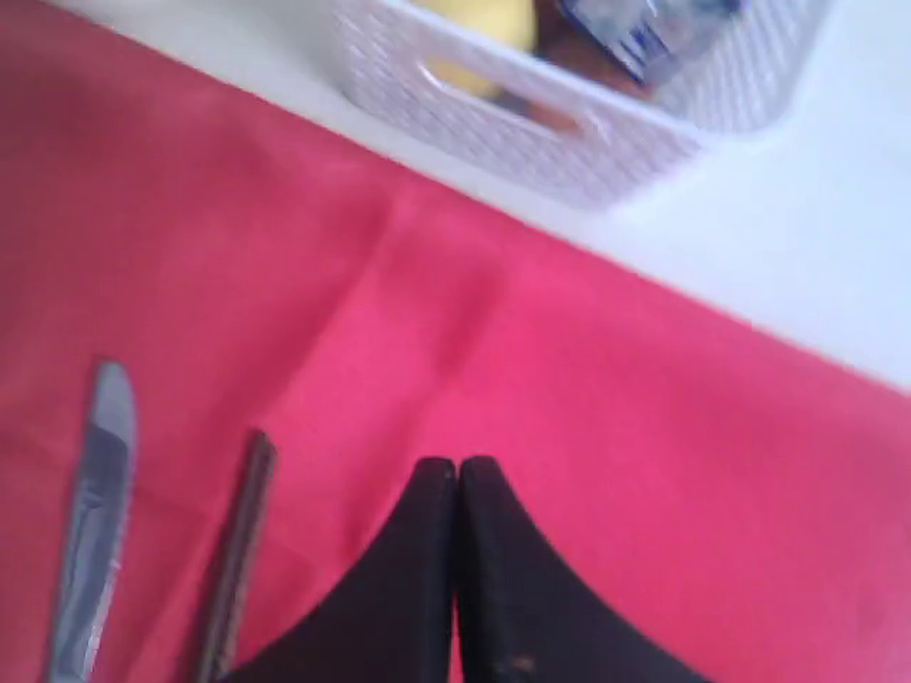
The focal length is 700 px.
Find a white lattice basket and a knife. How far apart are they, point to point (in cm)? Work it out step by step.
White lattice basket: at (732, 93), depth: about 22.0 cm
Knife: at (106, 475), depth: about 22.6 cm
Difference across the image: about 23.2 cm
Depth difference = 22.6 - 22.0 = 0.6 cm
Distance = sqrt(difference across the image^2 + depth difference^2) = sqrt(23.2^2 + 0.6^2) = 23.2 cm
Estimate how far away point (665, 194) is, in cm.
26.9
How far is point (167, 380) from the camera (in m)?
0.233
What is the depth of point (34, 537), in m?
0.221
